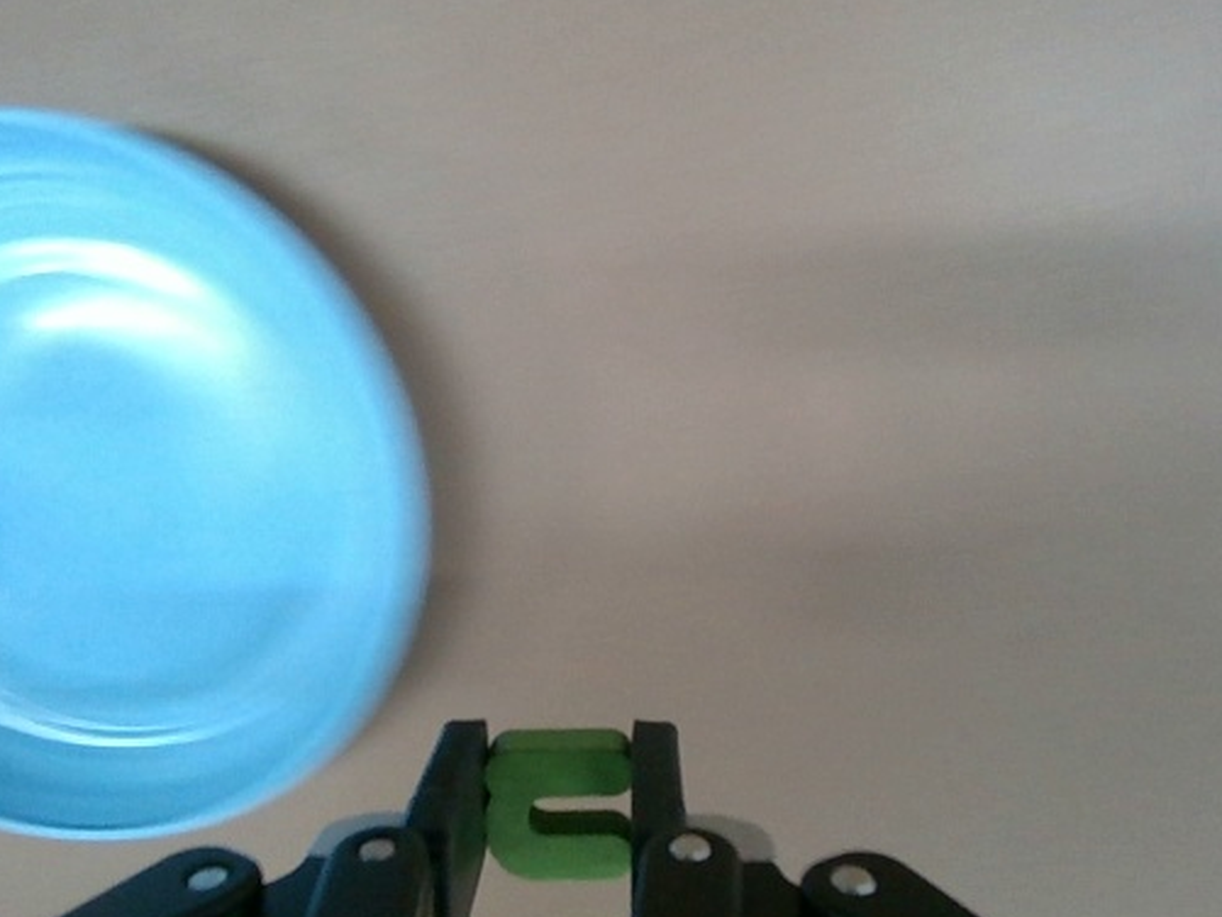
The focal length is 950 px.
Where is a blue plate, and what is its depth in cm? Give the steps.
Pixel: (128, 503)
Endpoints: (128, 132), (128, 835)
Apparent span = 835 − 132 = 703 px
True span ≈ 19.2 cm
Distance from the camera = focal length × true span ÷ apparent span = 950 × 19.2 ÷ 703 = 25.9 cm
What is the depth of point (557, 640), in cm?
27.9
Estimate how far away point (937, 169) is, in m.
0.247
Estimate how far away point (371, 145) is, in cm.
24.9
